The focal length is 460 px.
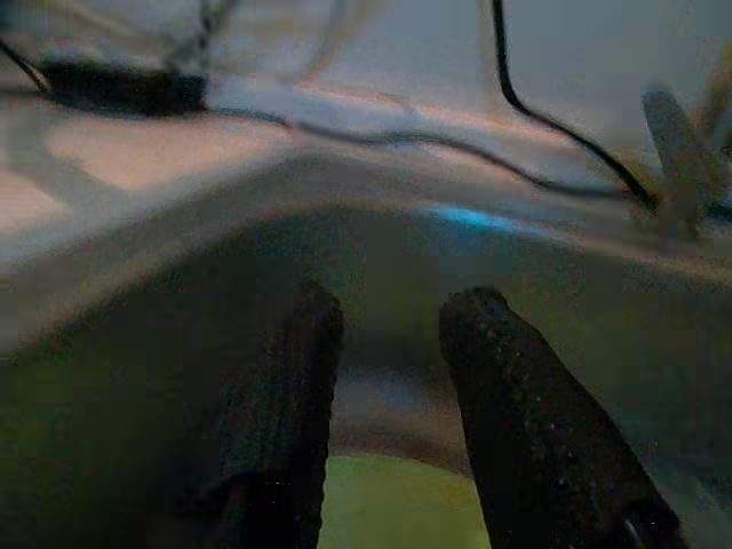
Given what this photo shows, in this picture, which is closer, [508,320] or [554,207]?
[508,320]

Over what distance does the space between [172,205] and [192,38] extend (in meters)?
0.227

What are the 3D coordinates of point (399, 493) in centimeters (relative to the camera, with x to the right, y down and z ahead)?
(2.2, 14.5, 28.9)

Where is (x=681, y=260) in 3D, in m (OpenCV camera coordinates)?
(0.185, -0.003, 0.266)

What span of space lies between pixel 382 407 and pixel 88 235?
0.712 feet

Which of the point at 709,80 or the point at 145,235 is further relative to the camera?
the point at 709,80

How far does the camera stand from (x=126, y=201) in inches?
9.78

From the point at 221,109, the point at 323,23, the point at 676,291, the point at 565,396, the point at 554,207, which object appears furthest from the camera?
the point at 221,109

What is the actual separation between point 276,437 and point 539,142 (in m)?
0.324

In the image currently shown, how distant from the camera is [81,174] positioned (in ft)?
0.899

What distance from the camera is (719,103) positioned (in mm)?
259

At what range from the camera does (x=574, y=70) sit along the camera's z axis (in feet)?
1.014

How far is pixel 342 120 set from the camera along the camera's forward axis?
385mm

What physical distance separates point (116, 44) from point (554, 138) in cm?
40.8

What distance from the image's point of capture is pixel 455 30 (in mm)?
328

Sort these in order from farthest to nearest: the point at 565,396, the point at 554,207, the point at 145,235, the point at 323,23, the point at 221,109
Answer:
1. the point at 221,109
2. the point at 323,23
3. the point at 554,207
4. the point at 145,235
5. the point at 565,396

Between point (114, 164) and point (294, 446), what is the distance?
293 mm

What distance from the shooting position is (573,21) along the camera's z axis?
0.974 feet

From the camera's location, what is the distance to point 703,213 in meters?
0.259

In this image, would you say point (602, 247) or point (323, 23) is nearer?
point (602, 247)

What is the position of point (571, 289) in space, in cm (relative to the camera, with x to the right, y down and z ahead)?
(12.9, 1.5, 28.4)

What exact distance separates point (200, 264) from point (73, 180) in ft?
0.374

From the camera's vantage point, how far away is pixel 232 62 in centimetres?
40.1
